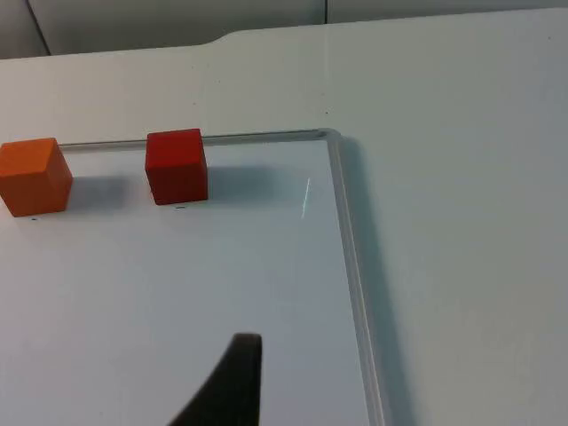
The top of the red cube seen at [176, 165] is 5 cm above the table.
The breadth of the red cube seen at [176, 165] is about 5 cm.
